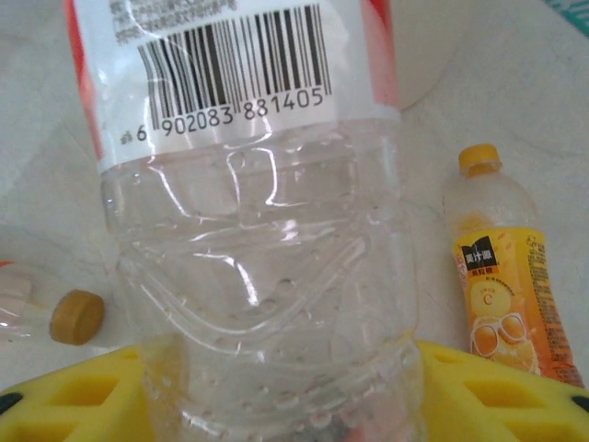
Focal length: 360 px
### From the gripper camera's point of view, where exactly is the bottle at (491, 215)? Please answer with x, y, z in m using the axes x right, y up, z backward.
0.152, 0.005, -0.270

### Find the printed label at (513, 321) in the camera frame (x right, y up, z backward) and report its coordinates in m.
0.146, -0.065, -0.233

